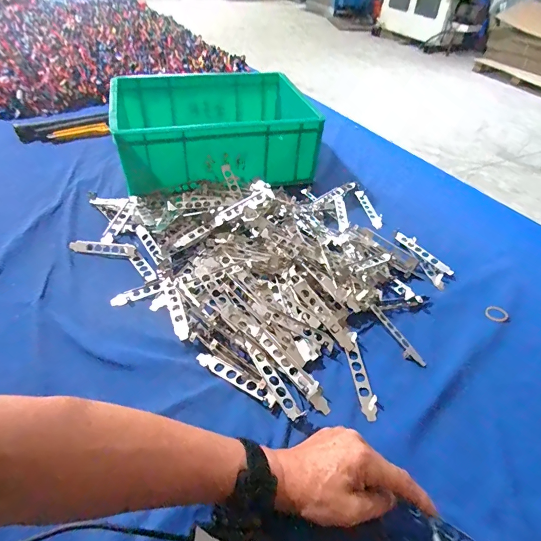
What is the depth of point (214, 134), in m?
0.759
